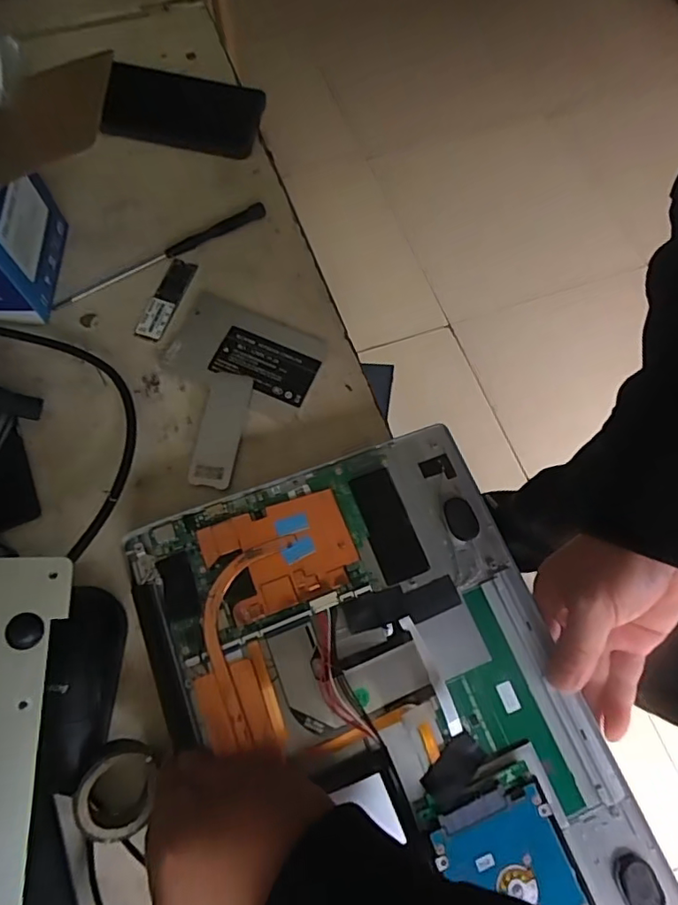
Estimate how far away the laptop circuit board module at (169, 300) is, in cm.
44.0
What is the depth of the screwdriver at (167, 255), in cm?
44.9
